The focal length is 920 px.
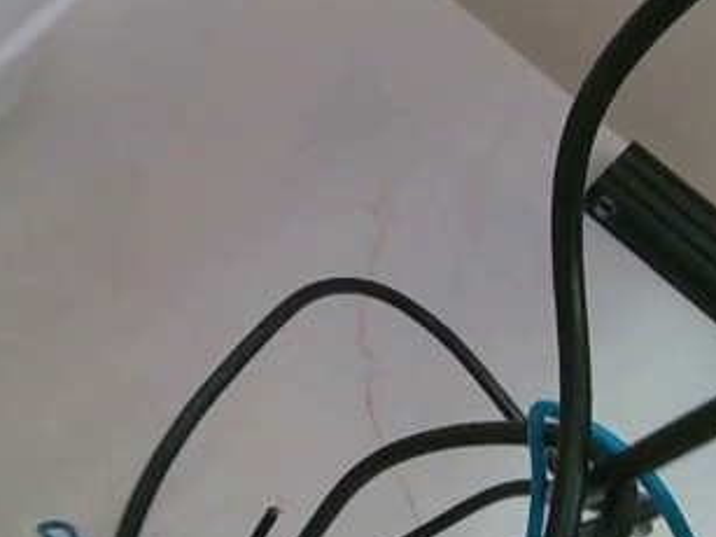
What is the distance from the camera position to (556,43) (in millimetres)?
609

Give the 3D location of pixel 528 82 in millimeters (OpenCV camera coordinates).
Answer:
(97, -107, 533)

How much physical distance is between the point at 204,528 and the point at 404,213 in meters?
0.180

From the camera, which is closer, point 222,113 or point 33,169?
point 33,169

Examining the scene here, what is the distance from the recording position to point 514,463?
34.1cm

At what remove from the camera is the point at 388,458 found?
1.015ft

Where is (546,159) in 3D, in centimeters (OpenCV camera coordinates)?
(9.8, -5.7, 48.6)

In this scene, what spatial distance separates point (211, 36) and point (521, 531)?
9.96 inches

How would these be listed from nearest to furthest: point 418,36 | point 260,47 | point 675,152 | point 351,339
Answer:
point 351,339 < point 260,47 < point 418,36 < point 675,152

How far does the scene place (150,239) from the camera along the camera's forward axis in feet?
1.067

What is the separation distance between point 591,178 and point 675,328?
9.2 cm

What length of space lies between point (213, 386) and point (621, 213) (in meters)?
0.253

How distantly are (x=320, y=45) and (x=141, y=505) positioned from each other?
27.3 centimetres

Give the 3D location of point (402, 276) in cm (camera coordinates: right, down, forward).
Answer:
(1.7, 0.3, 37.6)

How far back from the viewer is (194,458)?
0.916 feet

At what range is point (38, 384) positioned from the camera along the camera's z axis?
10.58 inches

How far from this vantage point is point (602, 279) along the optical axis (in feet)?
1.446

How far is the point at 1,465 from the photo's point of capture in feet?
0.815

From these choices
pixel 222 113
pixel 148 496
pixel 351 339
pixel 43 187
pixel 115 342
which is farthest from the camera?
pixel 222 113

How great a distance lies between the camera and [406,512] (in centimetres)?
30.4

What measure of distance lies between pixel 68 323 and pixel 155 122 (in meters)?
0.110

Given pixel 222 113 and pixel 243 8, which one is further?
pixel 243 8

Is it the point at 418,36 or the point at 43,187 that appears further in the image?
the point at 418,36
